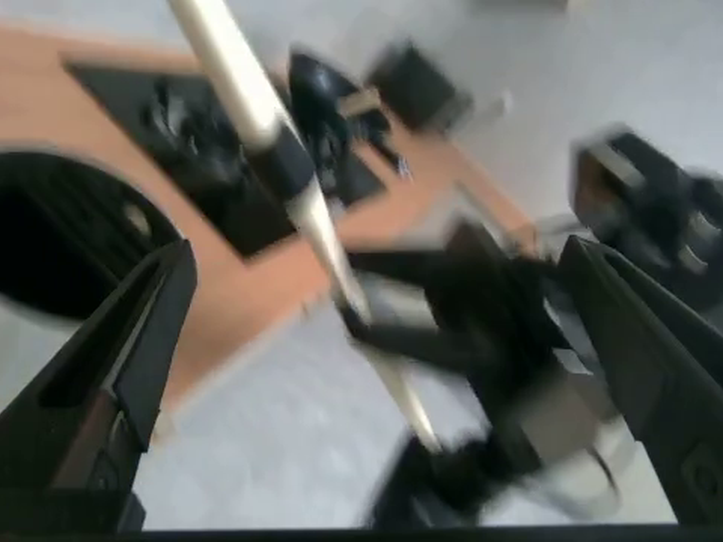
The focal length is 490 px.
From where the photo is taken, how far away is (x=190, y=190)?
2.401 feet

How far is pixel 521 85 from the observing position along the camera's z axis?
1.402 m

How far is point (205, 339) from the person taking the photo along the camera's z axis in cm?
57.9

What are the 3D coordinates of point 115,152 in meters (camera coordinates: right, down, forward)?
(-0.345, -0.166, 0.674)

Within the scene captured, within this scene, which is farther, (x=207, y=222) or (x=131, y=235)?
(x=207, y=222)

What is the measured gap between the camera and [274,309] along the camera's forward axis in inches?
27.58

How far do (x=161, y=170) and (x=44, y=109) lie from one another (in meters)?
0.164

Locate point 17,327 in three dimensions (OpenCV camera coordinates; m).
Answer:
(-0.174, 0.029, 0.240)

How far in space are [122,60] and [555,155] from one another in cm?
110.6

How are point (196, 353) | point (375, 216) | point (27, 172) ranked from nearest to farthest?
point (27, 172)
point (196, 353)
point (375, 216)

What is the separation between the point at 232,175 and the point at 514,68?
946 mm

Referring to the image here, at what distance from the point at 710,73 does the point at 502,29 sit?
523mm

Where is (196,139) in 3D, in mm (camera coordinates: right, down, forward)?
(-282, -225, 830)

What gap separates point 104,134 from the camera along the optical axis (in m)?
0.682

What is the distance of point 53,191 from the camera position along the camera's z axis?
0.920 feet

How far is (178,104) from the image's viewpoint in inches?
33.31

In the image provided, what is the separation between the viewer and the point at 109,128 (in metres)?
0.694

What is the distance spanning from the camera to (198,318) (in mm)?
584

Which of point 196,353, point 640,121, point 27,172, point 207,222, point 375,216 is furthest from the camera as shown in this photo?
point 640,121

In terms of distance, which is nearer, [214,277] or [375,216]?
[214,277]

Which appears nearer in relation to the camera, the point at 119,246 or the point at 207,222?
the point at 119,246

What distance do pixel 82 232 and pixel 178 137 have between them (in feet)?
1.868

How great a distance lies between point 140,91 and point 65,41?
0.128m
